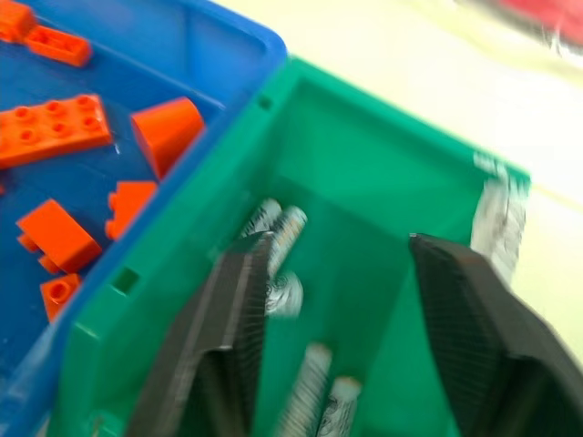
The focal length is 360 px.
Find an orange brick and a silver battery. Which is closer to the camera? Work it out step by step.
Orange brick: at (56, 127), depth: about 19.4 cm
Silver battery: at (334, 423), depth: about 16.0 cm
Depths: 16.0 < 19.4
Closer: silver battery
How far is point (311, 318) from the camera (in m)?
0.18
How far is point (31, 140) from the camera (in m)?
0.19
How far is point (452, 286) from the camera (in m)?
0.07
